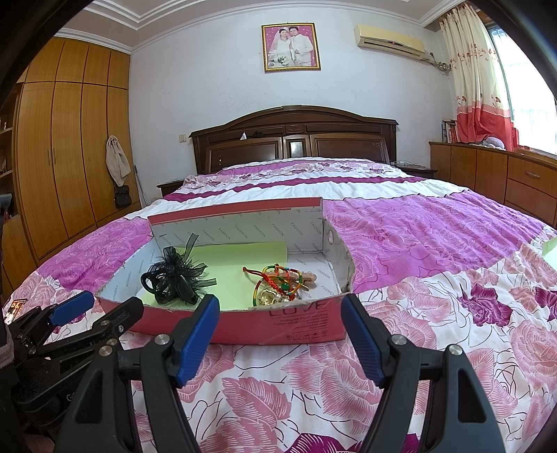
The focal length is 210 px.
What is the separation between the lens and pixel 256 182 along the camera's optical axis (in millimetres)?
1100

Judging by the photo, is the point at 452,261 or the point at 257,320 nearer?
the point at 257,320

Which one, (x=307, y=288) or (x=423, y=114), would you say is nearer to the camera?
(x=307, y=288)

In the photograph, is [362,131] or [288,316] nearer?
[288,316]

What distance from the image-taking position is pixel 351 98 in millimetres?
1645

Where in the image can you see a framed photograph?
[291,47]

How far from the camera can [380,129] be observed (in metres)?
1.72

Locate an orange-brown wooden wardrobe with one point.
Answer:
(63, 146)

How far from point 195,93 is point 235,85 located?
1.394 ft

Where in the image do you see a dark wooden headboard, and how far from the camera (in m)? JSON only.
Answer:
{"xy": [292, 139], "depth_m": 1.795}

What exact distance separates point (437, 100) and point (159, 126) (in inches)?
122.28

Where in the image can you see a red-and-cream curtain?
(477, 91)

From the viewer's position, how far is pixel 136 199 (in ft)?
6.80

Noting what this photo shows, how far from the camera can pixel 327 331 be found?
0.531 feet

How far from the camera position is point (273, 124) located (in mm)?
1790

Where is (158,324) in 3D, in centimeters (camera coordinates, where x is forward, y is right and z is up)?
(16.7, -11.3, -7.7)

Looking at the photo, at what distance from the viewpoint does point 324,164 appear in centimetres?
135.6

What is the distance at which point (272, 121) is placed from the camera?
1.78 metres

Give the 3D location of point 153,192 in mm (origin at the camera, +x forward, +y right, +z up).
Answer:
(2153, -1485, 582)

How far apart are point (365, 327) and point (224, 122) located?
219.9 centimetres

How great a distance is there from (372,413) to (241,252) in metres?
0.26
